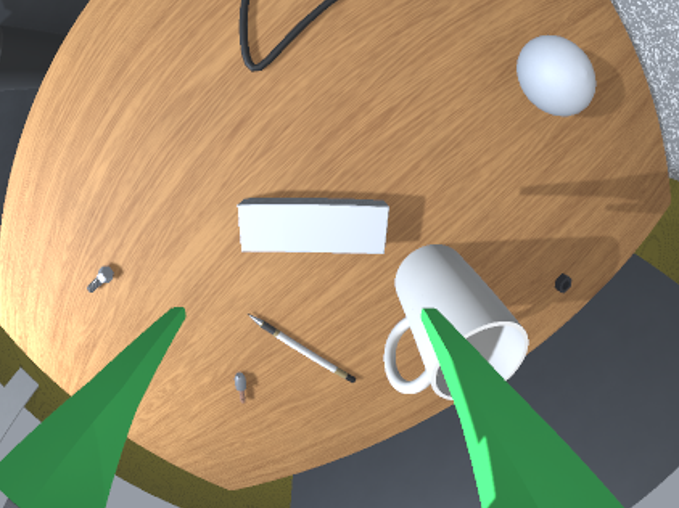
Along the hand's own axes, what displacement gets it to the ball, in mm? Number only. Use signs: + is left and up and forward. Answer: -165, 131, 68
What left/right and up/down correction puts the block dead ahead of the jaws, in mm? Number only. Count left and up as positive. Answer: -2, 4
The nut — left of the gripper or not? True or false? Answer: False
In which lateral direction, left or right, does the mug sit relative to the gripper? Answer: right
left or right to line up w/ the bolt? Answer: left
